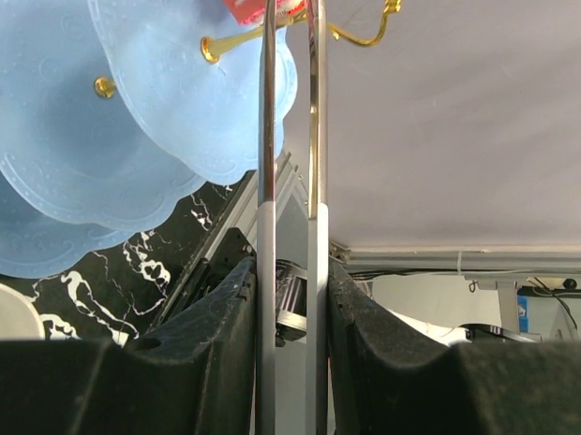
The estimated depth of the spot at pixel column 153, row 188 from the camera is 30.9cm.
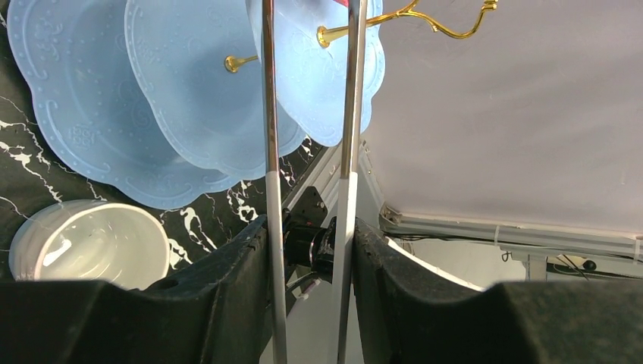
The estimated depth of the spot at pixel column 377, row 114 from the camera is 60.9cm.
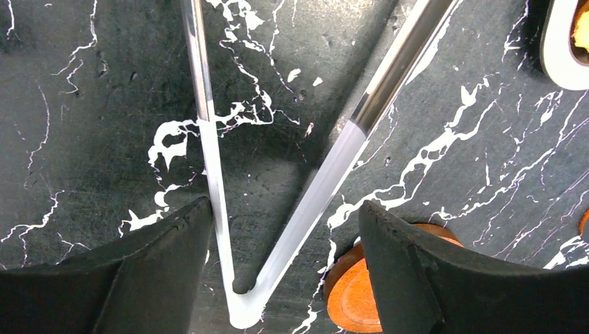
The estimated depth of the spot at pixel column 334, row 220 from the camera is 18.6cm.
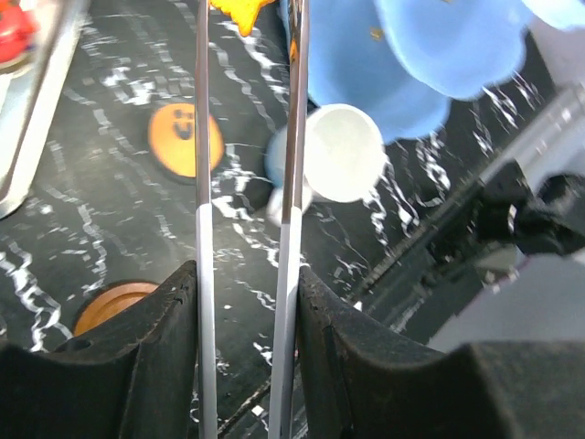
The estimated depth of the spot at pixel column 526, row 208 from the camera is 47.2cm.
